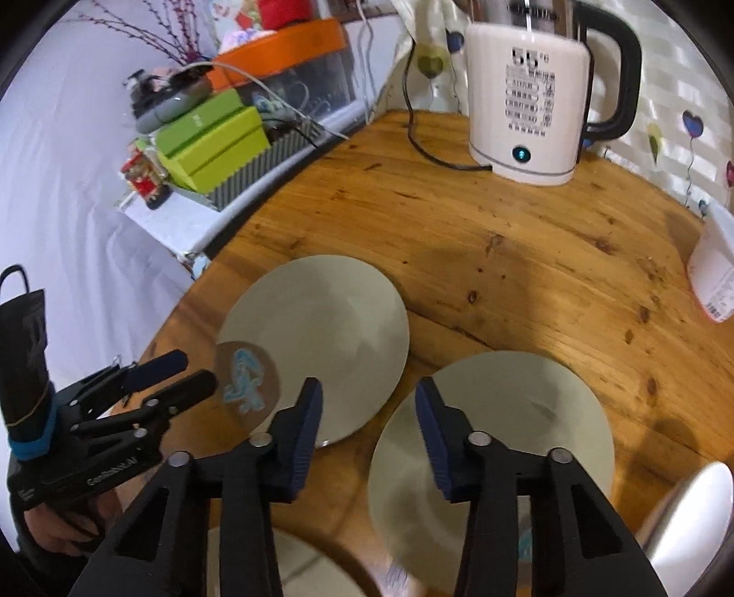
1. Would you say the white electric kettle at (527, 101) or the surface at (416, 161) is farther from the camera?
The surface at (416, 161).
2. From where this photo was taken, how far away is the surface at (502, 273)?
20.6 cm.
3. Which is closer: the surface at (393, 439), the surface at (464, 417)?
The surface at (464, 417).
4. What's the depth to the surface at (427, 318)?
20.1 cm.
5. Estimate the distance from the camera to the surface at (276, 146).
36.7 cm.
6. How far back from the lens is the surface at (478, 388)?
15.3 cm.
